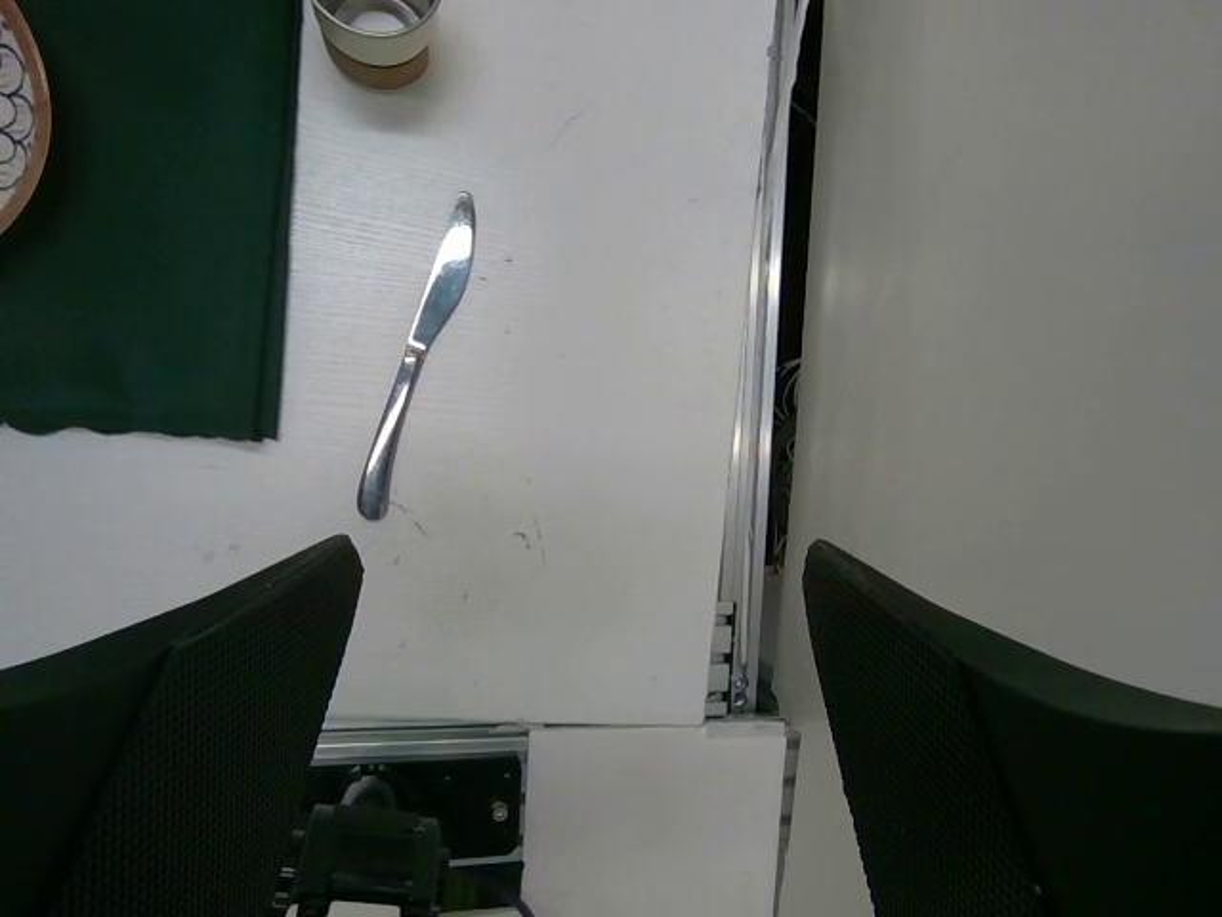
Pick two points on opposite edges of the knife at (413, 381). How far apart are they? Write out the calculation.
Physical size: about 21.6 cm
Edges: (366, 516), (473, 209)
Size in the image = sqrt((473 - 366)^2 + (516 - 209)^2) = 325 px
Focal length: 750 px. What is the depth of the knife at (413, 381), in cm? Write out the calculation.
Distance = focal length * physical size / size in the image = 750 * 21.6 / 325 = 49.8 cm
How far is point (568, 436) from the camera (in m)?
0.52
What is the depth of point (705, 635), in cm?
55.0
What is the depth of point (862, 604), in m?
0.12
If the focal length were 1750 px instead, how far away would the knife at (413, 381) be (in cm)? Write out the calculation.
Distance = focal length * physical size / size in the image = 1750 * 21.6 / 325 = 116.3 cm
